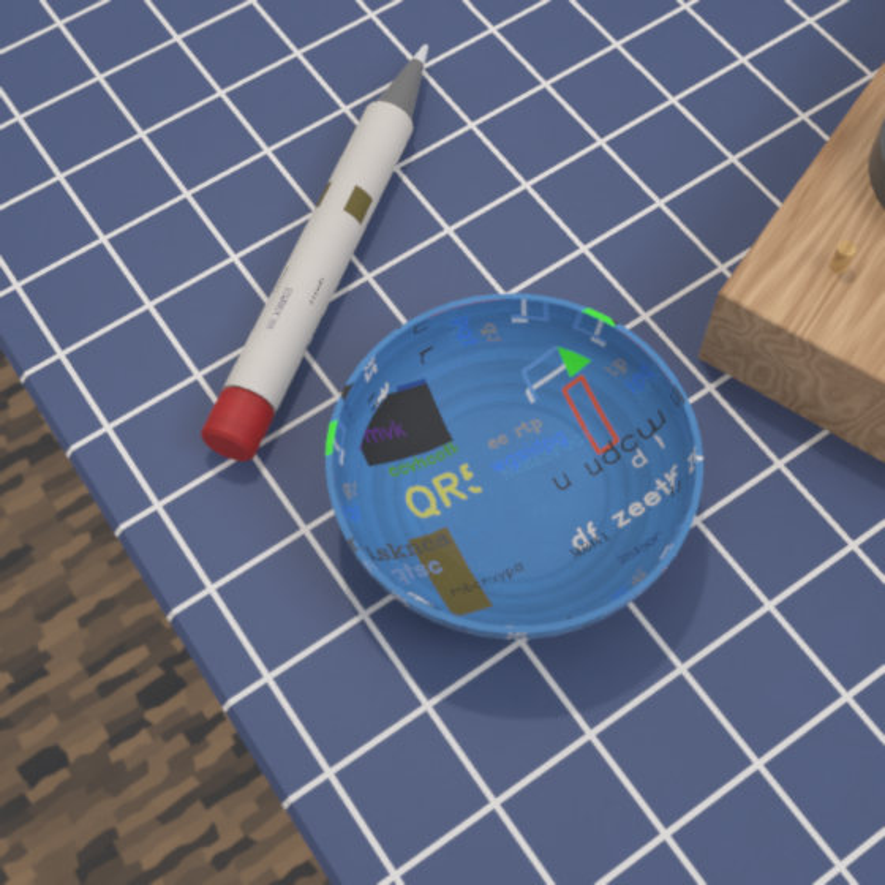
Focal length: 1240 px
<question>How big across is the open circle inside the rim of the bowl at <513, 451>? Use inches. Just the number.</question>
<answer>3</answer>
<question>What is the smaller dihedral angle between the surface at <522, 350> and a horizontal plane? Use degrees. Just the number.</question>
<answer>42</answer>
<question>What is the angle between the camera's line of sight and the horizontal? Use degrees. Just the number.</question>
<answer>64</answer>
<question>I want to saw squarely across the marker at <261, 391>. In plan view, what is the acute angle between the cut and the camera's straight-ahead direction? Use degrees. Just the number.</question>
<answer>70</answer>
